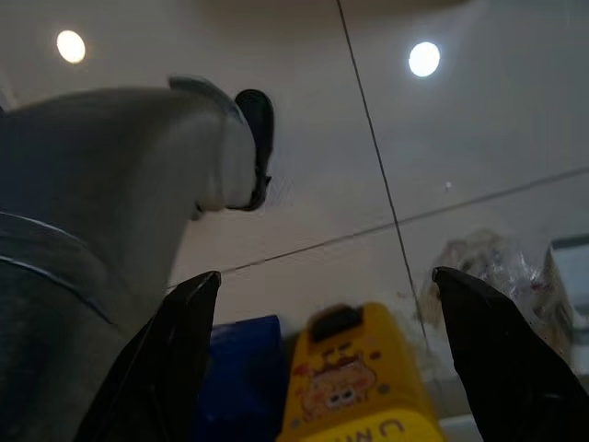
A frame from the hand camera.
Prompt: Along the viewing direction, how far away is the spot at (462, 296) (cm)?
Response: 9.6

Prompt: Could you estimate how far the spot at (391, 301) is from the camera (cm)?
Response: 66.5

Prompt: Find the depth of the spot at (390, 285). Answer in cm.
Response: 65.9

